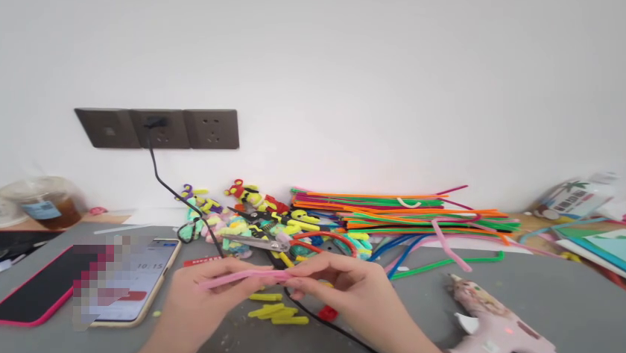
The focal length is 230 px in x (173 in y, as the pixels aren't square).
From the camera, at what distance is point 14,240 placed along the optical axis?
30.8cm

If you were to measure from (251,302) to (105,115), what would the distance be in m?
0.424

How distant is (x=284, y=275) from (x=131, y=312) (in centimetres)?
20.7

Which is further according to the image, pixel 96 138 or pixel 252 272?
pixel 96 138

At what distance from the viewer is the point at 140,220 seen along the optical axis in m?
0.406

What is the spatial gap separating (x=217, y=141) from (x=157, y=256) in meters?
0.264

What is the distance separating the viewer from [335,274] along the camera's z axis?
24.0 cm

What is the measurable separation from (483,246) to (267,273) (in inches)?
15.67

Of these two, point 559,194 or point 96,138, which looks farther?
point 559,194

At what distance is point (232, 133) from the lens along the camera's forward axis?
0.376 metres

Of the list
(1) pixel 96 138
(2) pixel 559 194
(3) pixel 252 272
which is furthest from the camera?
(2) pixel 559 194

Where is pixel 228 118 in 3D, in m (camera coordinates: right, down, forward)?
(-0.137, -0.122, 0.362)

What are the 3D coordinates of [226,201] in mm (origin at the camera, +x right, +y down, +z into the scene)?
(-187, 69, 465)

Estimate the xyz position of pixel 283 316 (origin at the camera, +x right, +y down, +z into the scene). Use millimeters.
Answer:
(-34, 214, 248)

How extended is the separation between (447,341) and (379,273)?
15.5 centimetres

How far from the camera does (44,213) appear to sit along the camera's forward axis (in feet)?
1.067

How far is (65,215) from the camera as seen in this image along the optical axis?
36.1 centimetres

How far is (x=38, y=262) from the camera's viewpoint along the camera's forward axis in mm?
264

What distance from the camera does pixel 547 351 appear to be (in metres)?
0.268

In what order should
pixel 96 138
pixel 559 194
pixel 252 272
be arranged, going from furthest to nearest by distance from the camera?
pixel 559 194 → pixel 96 138 → pixel 252 272

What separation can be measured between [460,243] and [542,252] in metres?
0.133

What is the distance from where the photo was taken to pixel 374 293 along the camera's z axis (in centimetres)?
19.9
